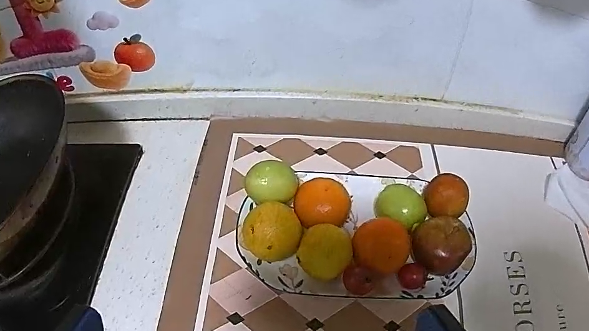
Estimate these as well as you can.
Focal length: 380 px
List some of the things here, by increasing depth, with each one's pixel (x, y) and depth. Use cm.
brown pomegranate: [440, 244], 35.3 cm
small red fruit: [357, 280], 35.8 cm
yellow fruit: [325, 250], 36.2 cm
orange fruit: [381, 245], 36.3 cm
small red fruit: [412, 276], 36.5 cm
yellow fruit: [271, 231], 37.3 cm
green apple: [400, 203], 39.3 cm
white fruit plate: [286, 275], 40.0 cm
orange fruit: [317, 201], 40.4 cm
green apple: [267, 180], 40.4 cm
small red fruit: [133, 52], 49.3 cm

